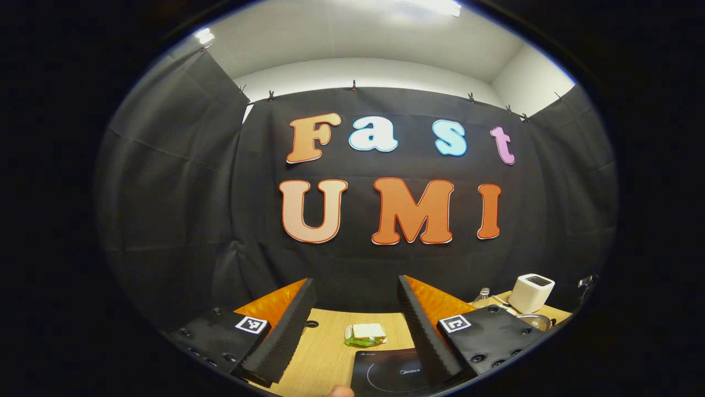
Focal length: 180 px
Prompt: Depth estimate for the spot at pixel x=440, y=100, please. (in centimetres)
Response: 79 cm

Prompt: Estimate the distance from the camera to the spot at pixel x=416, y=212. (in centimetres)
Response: 70 cm

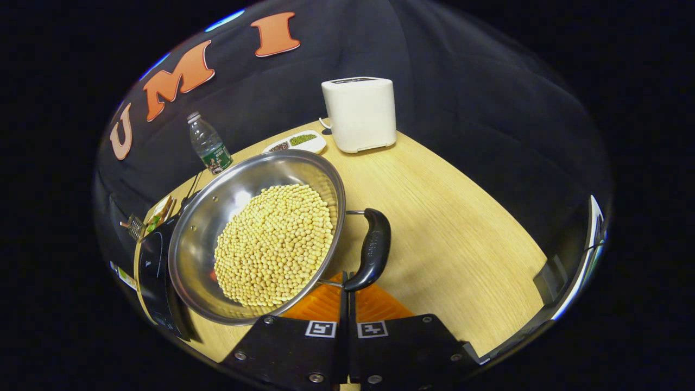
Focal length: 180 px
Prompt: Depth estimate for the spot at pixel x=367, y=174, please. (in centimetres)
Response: 27 cm

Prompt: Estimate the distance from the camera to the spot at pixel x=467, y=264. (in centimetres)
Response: 14 cm

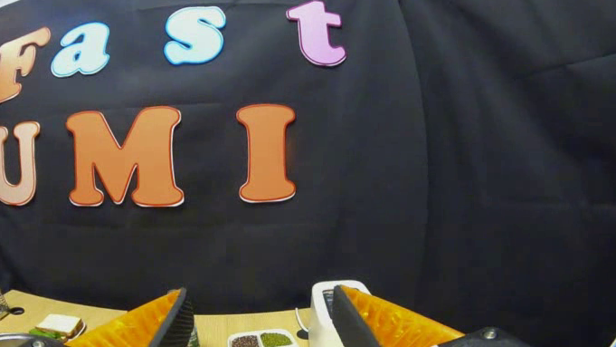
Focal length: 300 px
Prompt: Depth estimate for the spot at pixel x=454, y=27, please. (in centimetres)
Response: 77 cm

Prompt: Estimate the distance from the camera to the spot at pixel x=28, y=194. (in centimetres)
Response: 54 cm

